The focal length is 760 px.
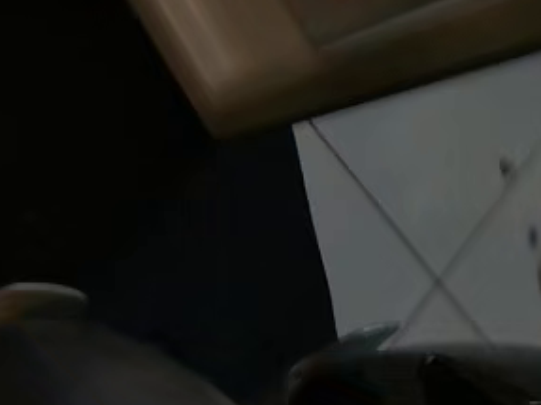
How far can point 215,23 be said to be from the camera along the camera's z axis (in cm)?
60.4

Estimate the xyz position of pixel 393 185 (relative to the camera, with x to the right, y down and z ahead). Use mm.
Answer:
(126, -16, 829)

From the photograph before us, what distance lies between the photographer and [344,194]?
0.791m

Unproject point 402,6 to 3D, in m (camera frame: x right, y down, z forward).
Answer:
(0.068, -0.102, 0.428)

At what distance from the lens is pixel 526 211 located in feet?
3.072

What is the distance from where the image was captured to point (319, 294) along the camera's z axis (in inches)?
30.30

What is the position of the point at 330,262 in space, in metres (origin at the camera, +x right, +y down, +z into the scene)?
(0.059, 0.062, 0.780)

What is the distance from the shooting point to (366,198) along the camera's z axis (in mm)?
807

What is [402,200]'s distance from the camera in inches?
32.88

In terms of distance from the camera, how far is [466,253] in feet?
2.899

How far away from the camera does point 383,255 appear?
81.8 centimetres

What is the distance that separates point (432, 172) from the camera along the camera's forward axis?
0.860 metres
